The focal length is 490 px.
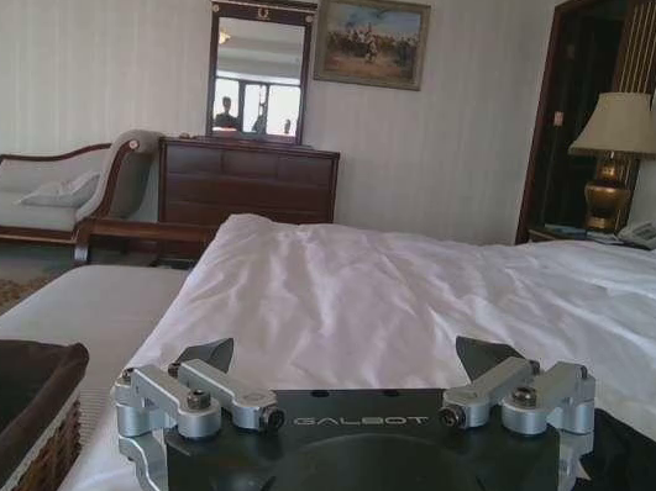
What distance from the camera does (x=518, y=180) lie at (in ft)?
12.683

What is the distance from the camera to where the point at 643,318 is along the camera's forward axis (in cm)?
102.1

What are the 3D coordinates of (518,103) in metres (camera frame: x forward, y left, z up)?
(3.742, -1.463, 1.099)

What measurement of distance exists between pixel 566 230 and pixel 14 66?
367.9 centimetres

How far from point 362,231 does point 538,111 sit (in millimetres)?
2671

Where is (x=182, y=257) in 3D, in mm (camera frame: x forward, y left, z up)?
(3284, 984, -79)

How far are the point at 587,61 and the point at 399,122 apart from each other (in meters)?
1.411

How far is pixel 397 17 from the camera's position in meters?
3.511

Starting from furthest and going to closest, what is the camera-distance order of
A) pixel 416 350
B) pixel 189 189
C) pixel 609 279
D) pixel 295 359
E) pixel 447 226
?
1. pixel 447 226
2. pixel 189 189
3. pixel 609 279
4. pixel 416 350
5. pixel 295 359

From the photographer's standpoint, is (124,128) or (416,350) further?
(124,128)

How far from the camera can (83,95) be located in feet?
11.095

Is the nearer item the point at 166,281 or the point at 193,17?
the point at 166,281

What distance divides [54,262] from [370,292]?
281.7 centimetres

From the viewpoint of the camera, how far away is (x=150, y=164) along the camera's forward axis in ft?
10.997

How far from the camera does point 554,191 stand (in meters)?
3.721

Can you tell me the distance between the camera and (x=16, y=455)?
0.391m

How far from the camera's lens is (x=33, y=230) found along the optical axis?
281.0cm

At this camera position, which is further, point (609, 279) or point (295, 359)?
point (609, 279)

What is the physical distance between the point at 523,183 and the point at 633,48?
129.0 cm

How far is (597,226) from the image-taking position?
8.595ft

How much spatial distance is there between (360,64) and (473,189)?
4.274 feet

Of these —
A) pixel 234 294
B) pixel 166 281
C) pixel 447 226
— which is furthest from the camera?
pixel 447 226

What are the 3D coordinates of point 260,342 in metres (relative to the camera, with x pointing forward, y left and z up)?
(0.695, 0.097, -0.138)
